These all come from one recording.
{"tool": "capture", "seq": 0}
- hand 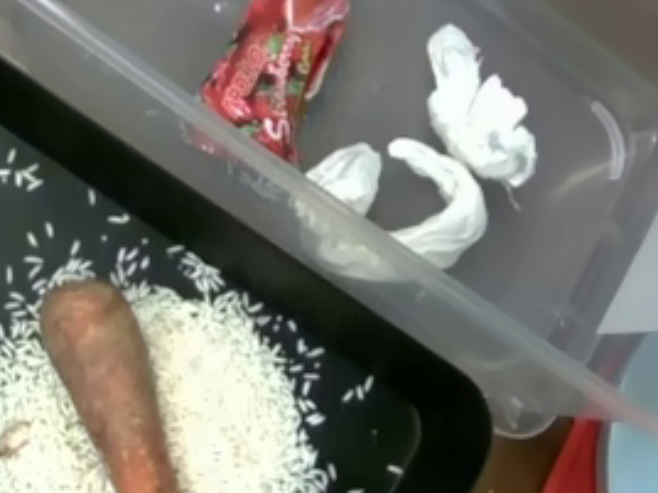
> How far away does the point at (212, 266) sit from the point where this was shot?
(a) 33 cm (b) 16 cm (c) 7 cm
(a)
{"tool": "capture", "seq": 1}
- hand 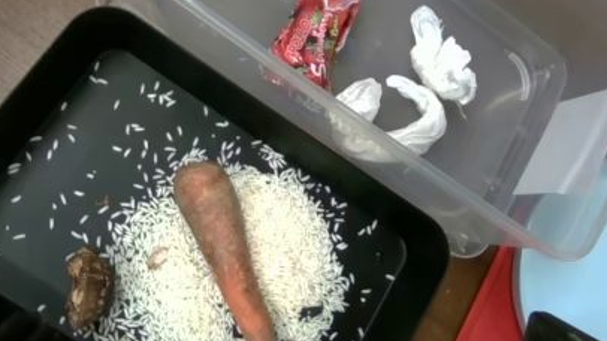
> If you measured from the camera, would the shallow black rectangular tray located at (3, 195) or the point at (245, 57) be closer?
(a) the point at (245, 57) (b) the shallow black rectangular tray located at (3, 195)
(a)
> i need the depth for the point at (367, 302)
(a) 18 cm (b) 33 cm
(b)
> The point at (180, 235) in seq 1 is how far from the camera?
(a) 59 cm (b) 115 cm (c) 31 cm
(c)
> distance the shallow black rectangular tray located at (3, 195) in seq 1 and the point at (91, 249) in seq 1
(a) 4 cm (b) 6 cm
(b)
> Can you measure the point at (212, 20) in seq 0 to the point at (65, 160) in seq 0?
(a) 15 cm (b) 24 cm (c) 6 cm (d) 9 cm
(d)
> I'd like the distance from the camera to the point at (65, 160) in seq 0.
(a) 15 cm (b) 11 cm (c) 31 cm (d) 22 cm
(c)
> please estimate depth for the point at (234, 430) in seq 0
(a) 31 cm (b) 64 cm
(a)
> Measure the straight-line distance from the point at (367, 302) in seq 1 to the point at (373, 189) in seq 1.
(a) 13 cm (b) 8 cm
(b)
